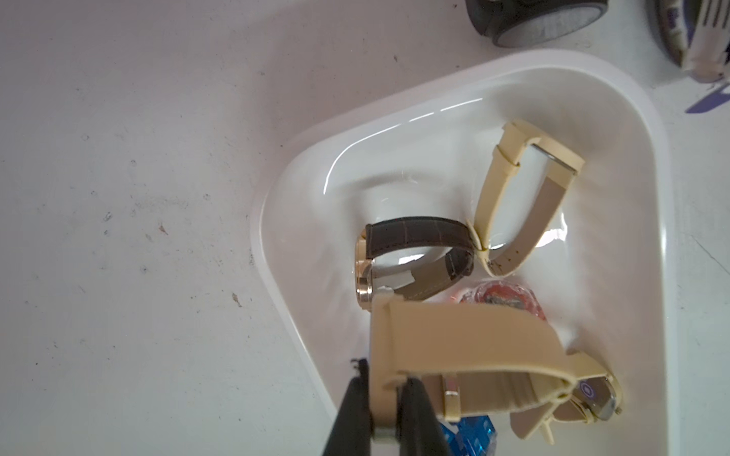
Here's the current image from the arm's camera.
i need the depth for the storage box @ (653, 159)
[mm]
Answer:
118 millimetres
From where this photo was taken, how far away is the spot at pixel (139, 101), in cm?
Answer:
19.3 centimetres
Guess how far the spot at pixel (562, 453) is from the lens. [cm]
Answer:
21.8 centimetres
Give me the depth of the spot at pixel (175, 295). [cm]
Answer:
24.7 centimetres
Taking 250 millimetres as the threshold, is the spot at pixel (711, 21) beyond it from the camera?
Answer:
No
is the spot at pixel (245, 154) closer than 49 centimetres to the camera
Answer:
Yes
